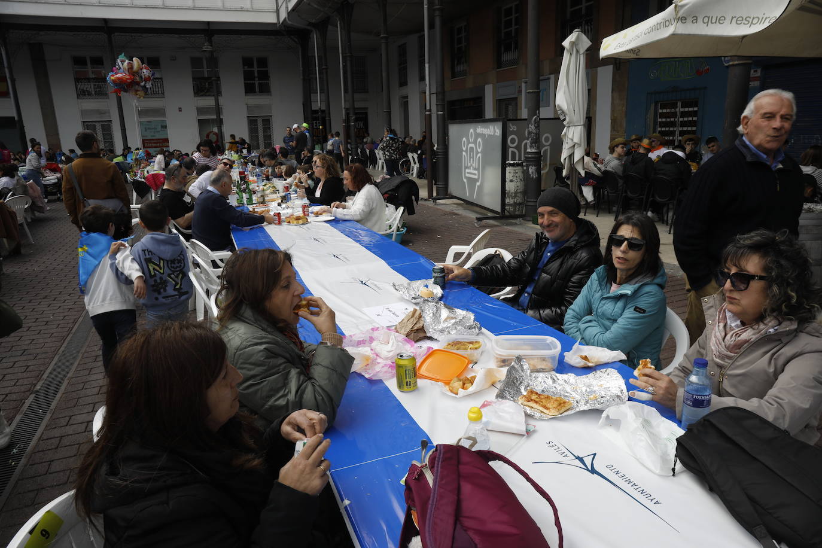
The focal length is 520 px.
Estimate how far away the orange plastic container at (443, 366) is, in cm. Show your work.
Opposite edges: (420, 361), (464, 371)
True size ≈ 19.2 cm
Size in the image = sqrt((464 - 420)^2 + (371 - 361)^2) = 45 px
Distance = focal length * true size / size in the image = 520 * 19.2 / 45 = 221.9 cm
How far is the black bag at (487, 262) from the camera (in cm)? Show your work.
Opposite edges: (489, 253), (489, 295)
True size ≈ 32.6 cm
Size in the image = 295 - 253 = 42 px
Distance = focal length * true size / size in the image = 520 * 32.6 / 42 = 403.6 cm
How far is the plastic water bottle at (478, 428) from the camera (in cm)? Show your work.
Opposite edges: (471, 407), (482, 450)
True size ≈ 14.2 cm
Size in the image = sqrt((482 - 471)^2 + (450 - 407)^2) = 44 px
Distance = focal length * true size / size in the image = 520 * 14.2 / 44 = 167.8 cm
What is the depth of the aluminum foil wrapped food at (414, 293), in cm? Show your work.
Opposite edges: (392, 285), (443, 292)
True size ≈ 31.4 cm
Size in the image = sqrt((443 - 392)^2 + (292 - 285)^2) = 51 px
Distance = focal length * true size / size in the image = 520 * 31.4 / 51 = 320.2 cm
